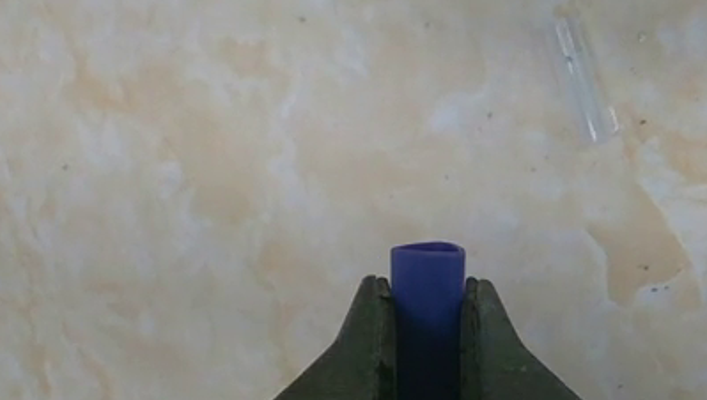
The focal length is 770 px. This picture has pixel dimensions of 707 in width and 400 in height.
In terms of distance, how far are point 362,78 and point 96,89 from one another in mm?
140

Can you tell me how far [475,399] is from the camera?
0.09m

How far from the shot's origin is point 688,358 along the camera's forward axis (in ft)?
0.80

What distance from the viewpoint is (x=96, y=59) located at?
0.35 m

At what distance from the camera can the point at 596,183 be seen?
244 mm

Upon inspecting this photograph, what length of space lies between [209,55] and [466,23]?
0.373ft

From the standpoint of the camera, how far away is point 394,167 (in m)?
0.28

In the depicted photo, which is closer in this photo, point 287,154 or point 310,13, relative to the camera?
point 310,13

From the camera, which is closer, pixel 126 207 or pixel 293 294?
pixel 293 294

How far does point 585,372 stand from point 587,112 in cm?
9.4

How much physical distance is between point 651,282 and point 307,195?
0.14 meters

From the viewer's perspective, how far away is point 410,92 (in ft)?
0.89

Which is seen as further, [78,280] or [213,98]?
[78,280]

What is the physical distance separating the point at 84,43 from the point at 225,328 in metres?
0.14

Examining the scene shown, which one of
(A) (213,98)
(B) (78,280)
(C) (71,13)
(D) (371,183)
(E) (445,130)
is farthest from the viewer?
(B) (78,280)

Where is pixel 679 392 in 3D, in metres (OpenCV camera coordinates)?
(0.111, 0.065, 0.249)

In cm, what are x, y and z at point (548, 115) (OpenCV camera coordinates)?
(6.4, -2.8, 24.7)

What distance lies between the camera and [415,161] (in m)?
0.28

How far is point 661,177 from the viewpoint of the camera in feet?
0.76

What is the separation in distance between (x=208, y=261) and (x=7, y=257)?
0.474 feet

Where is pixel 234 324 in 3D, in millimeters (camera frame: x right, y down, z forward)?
(-52, 56, 352)

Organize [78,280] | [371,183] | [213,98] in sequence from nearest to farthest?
[371,183], [213,98], [78,280]

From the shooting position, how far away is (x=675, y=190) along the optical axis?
231 mm
